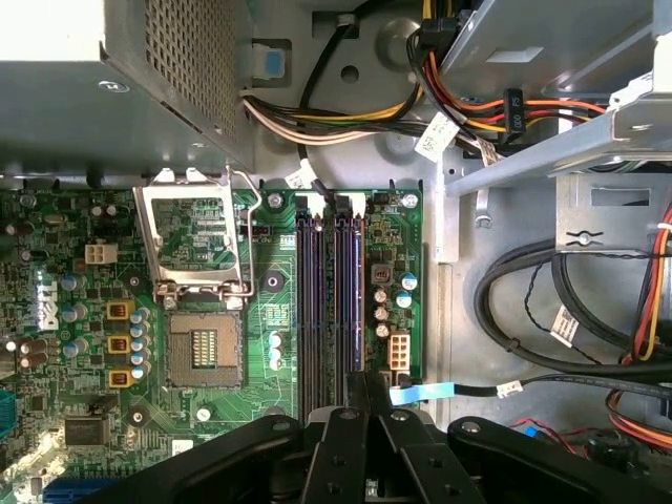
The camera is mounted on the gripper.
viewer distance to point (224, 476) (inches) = 4
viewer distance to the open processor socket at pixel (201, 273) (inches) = 8
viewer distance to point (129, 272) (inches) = 9
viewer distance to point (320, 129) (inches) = 9
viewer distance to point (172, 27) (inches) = 4
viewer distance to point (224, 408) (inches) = 9
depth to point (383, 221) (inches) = 9
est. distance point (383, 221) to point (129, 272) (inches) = 6
